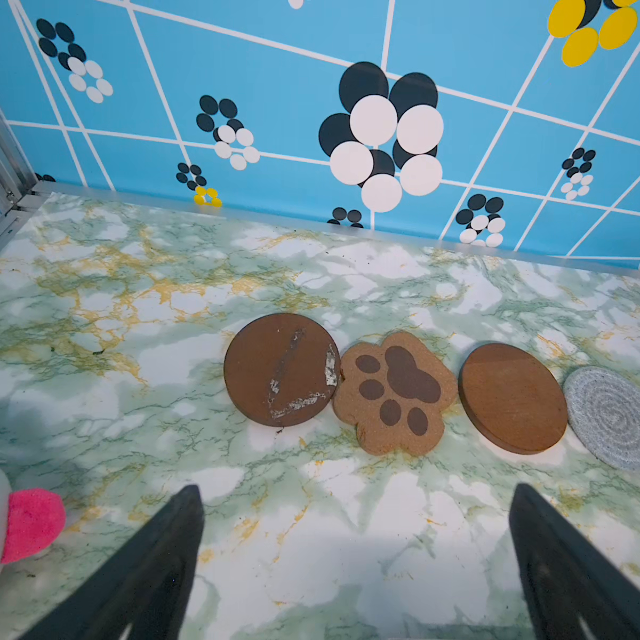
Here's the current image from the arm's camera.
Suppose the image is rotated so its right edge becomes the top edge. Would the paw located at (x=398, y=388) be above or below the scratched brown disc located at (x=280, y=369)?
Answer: Above
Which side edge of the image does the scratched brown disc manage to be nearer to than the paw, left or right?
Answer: Left
